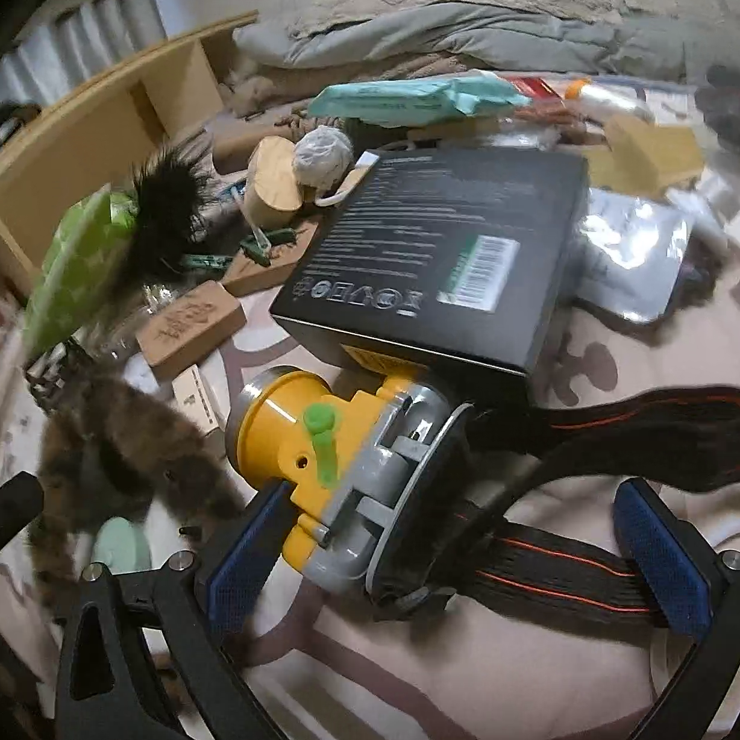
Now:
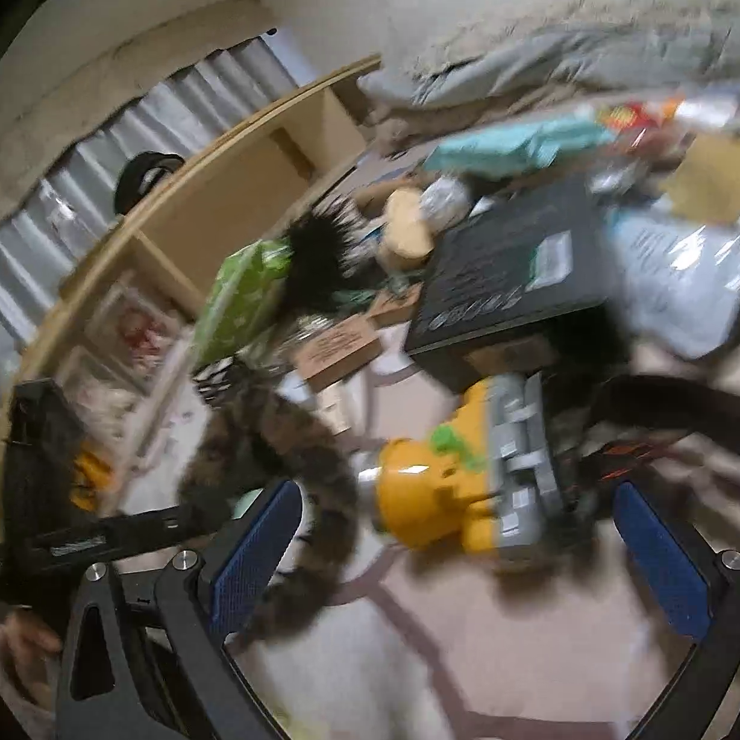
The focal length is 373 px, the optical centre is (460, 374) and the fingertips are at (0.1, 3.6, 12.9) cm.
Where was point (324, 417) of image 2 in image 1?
[186, 412]
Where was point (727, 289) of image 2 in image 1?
[666, 262]
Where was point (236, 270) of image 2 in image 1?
[77, 225]
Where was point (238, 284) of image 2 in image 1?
[78, 244]
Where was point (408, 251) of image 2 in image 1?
[278, 203]
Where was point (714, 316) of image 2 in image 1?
[654, 286]
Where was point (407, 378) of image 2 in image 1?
[282, 356]
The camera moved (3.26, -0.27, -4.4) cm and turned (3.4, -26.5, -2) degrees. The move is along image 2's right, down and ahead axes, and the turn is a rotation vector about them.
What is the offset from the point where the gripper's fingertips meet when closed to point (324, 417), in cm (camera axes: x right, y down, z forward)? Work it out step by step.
Match in image 1: (186, 412)
Lens distortion: too large to triangulate
Estimated depth ≈ 25.2 cm
Right of the camera ≈ -9.7 cm
Down from the camera ≈ 3.1 cm
From the fingertips = (right, down, depth) - fingertips = (-9.7, 3.1, 25.2) - (0.1, 3.6, 12.9) = (-9.8, -0.5, 12.3) cm
Between the fingers? no
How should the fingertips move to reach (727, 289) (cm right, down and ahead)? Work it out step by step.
Match in image 1: (666, 262)
Lens distortion: noticeable, but triangulation still works here
With the camera's turn undone = (666, 262) rotated by (-3.4, 26.5, 2) degrees = (998, 248)
Disparity in x = 998 - 727 = 271 px
Pixels from centre = 998 - 460 = 538 px
Depth = (focal length · move right - pixels from centre · move ahead) / disparity = (373 · 3.26 - 538 · (-4.4)) / 271 = (1215.98 - (-2367.2)) / 271 = 3583.18 / 271 = 13.2 cm
Right of the camera ≈ 11.9 cm
Down from the camera ≈ -3.8 cm
From the fingertips = (right, down, depth) - fingertips = (11.9, -3.8, 13.2) - (0.1, 3.6, 12.9) = (11.8, -7.4, 0.3) cm
Between the fingers? no
